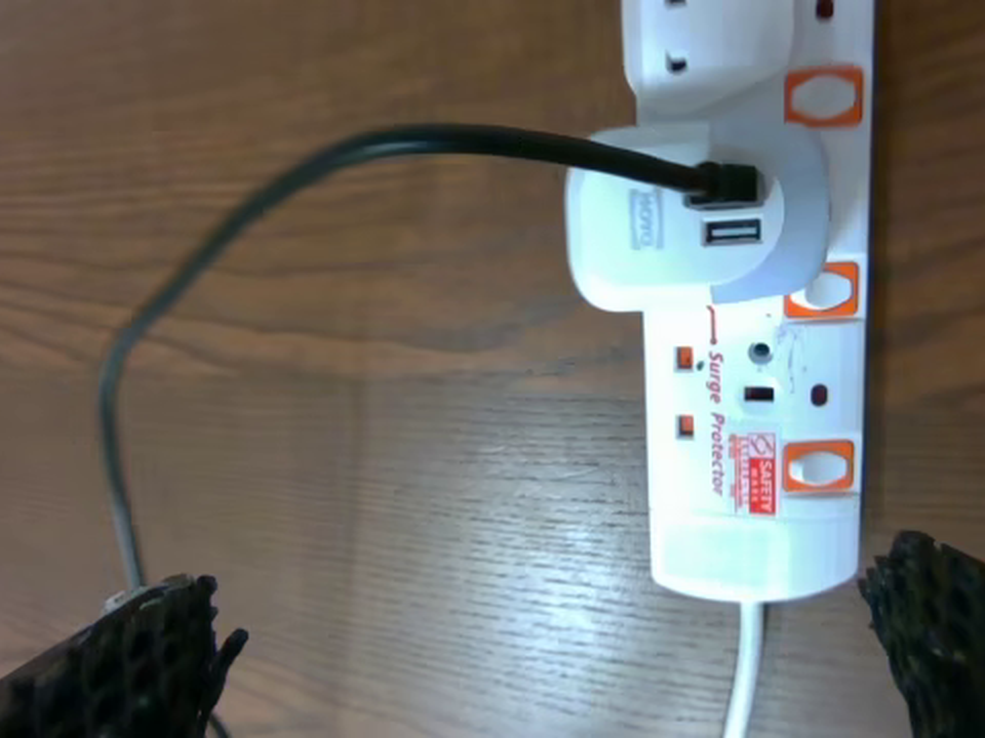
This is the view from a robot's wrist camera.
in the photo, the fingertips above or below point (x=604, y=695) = Above.
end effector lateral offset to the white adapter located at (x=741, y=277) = Right: 2 in.
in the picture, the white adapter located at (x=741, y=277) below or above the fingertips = Above.
